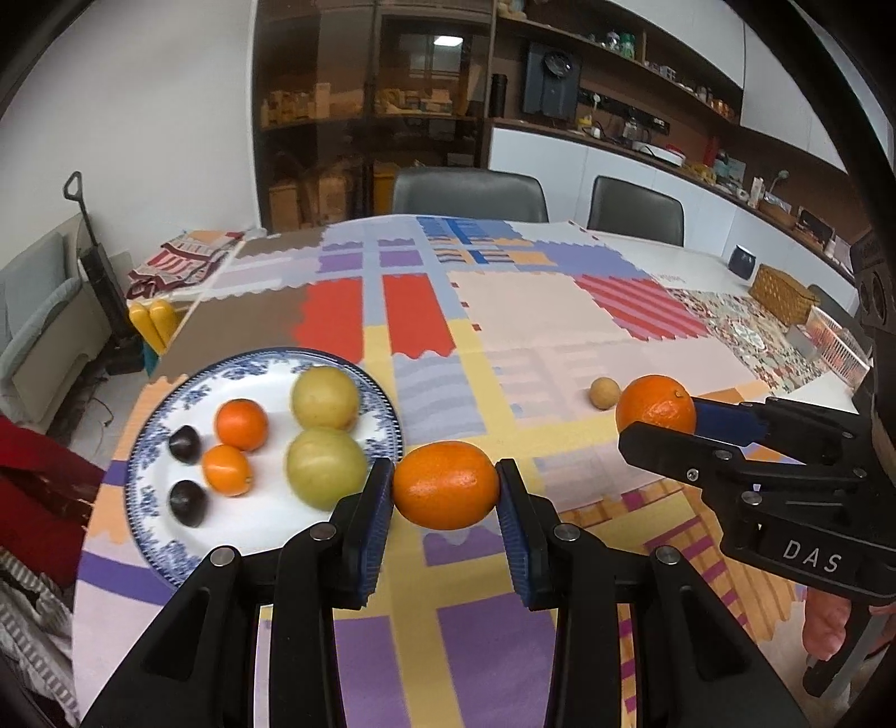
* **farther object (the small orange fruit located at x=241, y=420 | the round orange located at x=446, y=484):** The small orange fruit.
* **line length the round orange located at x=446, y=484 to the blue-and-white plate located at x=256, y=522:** 15 centimeters.
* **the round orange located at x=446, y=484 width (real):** 3 centimeters.
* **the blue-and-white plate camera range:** 18 centimeters.
